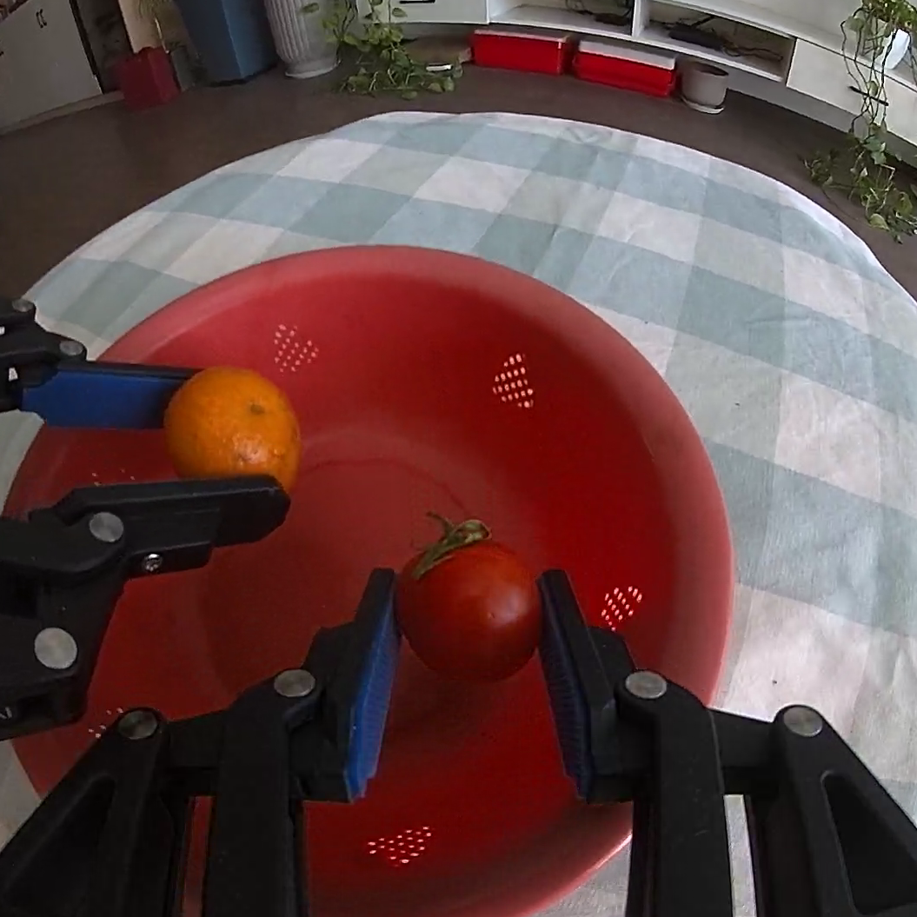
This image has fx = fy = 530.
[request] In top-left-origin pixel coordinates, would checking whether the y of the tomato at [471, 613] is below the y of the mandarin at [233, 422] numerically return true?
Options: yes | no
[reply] no
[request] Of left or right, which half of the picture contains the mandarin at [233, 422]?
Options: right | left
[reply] left
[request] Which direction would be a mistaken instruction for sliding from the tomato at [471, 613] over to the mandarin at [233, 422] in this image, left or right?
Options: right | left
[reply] right
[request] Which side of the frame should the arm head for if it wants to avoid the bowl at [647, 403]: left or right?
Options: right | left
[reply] left
